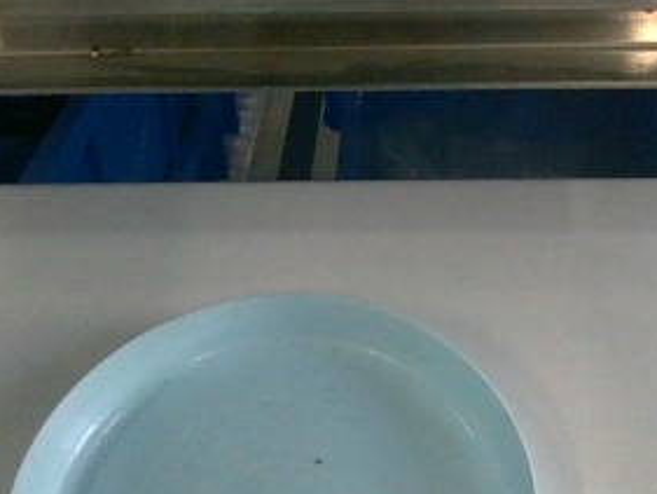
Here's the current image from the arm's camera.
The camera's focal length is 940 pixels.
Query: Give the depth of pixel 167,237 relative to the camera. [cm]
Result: about 44.6 centimetres
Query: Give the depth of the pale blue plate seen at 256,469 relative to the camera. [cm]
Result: about 34.7 centimetres
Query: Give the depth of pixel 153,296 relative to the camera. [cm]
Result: about 42.1 centimetres
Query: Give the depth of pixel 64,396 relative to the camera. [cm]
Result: about 35.3 centimetres
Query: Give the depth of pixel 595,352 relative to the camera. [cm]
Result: about 38.1 centimetres
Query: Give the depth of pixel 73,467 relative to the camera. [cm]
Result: about 34.3 centimetres
